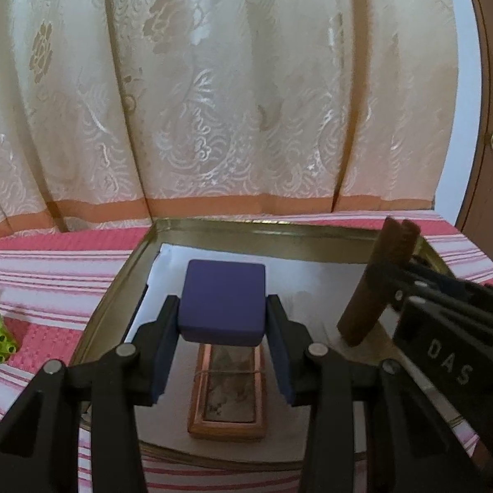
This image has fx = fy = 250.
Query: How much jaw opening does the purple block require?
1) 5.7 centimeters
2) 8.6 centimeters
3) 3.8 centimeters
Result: 3
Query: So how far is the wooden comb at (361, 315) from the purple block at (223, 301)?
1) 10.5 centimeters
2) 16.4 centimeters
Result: 1
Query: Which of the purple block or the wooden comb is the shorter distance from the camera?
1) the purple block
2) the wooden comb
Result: 1
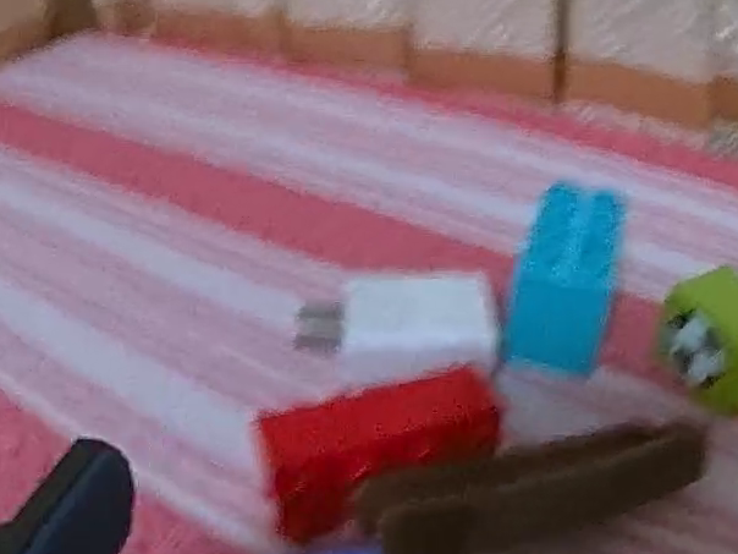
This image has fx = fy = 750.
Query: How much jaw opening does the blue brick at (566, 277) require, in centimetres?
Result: 3.3 centimeters
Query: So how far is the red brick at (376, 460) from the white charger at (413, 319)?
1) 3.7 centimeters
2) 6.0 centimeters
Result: 2
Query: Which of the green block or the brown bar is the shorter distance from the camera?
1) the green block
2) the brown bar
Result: 2
